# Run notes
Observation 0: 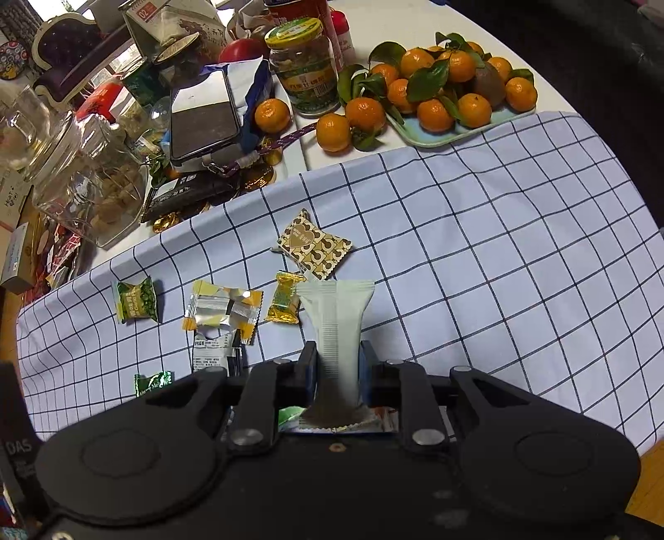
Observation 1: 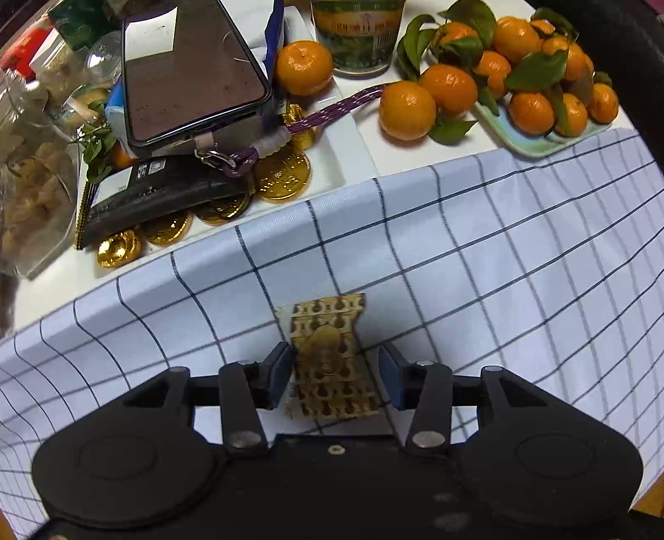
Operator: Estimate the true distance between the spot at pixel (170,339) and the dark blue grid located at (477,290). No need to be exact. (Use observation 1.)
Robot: 20 cm
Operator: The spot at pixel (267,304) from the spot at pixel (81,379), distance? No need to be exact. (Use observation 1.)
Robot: 17 cm
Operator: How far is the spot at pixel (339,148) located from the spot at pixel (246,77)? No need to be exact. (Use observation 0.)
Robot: 16 cm
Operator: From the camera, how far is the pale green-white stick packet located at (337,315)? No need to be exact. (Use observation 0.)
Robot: 13 cm
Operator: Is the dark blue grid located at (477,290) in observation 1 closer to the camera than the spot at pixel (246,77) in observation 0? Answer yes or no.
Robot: yes
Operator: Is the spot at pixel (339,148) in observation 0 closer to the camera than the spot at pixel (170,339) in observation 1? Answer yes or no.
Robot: no
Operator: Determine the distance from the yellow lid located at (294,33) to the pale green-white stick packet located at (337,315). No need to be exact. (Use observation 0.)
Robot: 30 cm
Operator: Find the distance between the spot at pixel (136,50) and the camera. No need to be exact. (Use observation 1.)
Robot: 13 cm
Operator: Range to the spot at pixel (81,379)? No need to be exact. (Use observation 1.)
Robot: 17 cm
